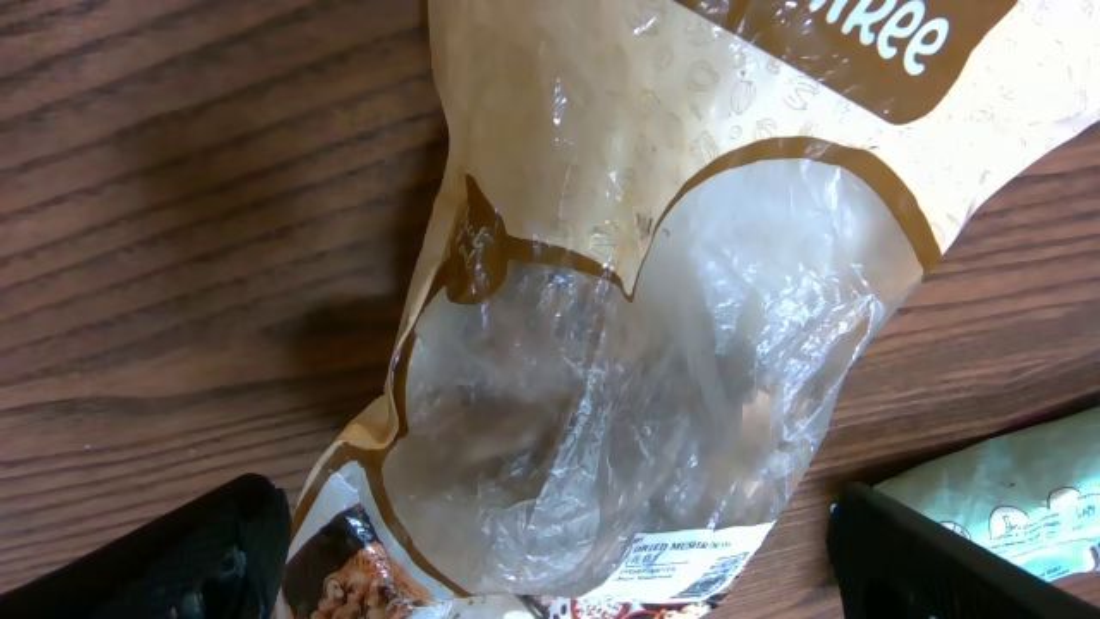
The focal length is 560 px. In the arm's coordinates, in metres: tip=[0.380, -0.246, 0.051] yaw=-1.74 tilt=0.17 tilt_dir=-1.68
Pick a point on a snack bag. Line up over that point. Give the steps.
Snack bag: pixel (636, 379)
Going straight down, the gripper lands at: (530, 437)
Error right in the picture ≈ 0.021 m
Error up in the picture ≈ 0.012 m
Picture right, in the arm's axes = (cos(yaw), sin(yaw)) = (cos(-1.74), sin(-1.74)) = (-0.168, -0.986)
Picture up, in the arm's axes = (-sin(yaw), cos(yaw)) = (0.986, -0.168)
Move = error right × picture right + error up × picture up = 0.021 × (-0.168, -0.986) + 0.012 × (0.986, -0.168) = (0.008, -0.023) m
New position = tip + move = (0.380, -0.246) + (0.008, -0.023) = (0.388, -0.269) m
Distance to move = √(0.008² + (-0.023)²) = 0.024 m
Lined up to begin with (within 0.02 m)? 0.024 ≥ 0.02, so no
